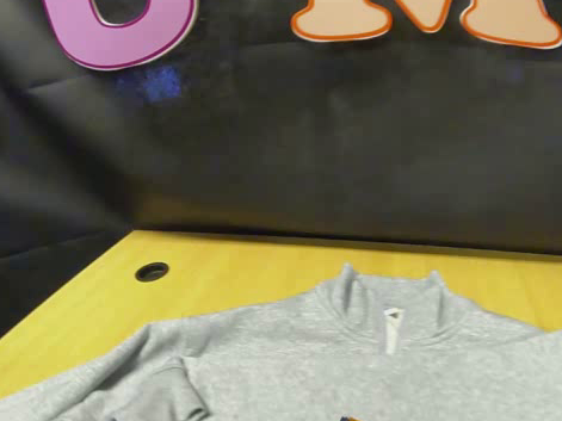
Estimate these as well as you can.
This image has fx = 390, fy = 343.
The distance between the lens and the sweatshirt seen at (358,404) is 29.7 cm.
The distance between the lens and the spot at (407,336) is 37.6 cm.
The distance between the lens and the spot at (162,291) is 50.6 cm.
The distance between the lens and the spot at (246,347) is 38.7 cm.
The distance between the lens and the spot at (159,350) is 38.4 cm.
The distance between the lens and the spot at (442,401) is 28.1 cm.
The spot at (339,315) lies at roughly 41.7 cm from the camera.
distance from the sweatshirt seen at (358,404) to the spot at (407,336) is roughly 11.1 cm
